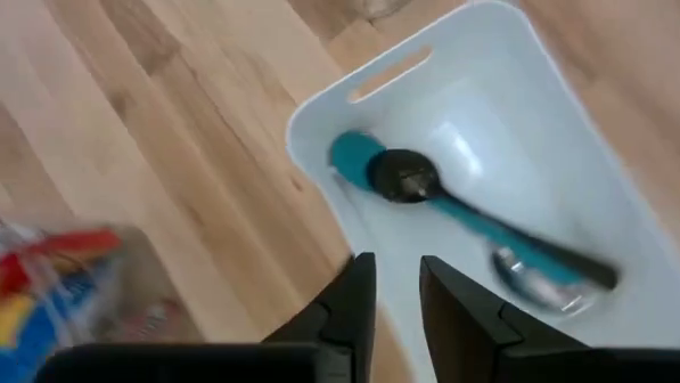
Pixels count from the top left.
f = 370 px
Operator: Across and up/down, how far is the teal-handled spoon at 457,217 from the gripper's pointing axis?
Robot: 2.0 in to the right, 1.4 in down
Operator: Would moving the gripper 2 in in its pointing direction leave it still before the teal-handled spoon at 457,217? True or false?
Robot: true
